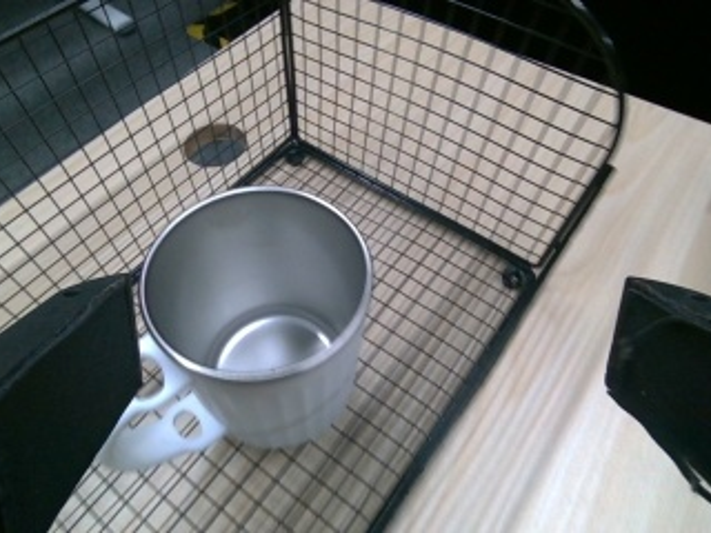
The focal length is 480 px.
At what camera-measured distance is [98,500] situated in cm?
22.9

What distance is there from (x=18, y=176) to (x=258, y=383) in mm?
1320

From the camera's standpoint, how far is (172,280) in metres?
0.20

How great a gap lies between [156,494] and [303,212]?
15.8 centimetres

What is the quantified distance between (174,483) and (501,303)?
0.21 meters

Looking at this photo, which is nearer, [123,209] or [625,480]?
[625,480]

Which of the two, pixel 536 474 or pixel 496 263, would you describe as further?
pixel 496 263

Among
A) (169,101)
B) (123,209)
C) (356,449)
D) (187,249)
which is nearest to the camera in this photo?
(187,249)

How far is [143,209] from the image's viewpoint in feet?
1.04

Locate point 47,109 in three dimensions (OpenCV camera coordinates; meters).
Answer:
(-0.852, -0.434, 1.281)

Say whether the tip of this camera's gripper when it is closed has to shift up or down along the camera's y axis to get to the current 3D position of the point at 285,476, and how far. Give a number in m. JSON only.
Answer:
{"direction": "down", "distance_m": 0.098}

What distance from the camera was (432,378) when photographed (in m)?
0.27

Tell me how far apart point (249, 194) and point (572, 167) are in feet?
0.90

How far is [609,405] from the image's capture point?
0.27 m

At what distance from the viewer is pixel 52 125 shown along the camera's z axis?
125.4cm

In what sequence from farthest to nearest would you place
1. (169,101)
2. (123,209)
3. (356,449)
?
(169,101) → (123,209) → (356,449)

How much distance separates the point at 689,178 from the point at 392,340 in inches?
10.58

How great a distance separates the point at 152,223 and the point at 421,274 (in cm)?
18.6

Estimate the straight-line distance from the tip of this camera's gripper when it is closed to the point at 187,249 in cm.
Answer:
11.9

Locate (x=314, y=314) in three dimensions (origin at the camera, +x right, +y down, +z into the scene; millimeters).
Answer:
(-23, 27, 272)

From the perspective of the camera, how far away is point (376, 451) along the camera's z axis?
0.25m

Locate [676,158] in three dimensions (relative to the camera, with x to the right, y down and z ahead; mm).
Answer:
(248, -83, 385)

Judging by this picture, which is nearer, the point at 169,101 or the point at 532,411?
the point at 532,411

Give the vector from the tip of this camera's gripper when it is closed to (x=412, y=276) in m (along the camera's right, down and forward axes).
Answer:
(0.032, -0.001, 0.197)

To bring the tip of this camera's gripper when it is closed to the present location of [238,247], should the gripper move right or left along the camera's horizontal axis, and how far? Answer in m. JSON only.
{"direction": "left", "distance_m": 0.059}

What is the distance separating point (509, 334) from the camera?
11.07 inches

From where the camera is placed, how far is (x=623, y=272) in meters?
0.32
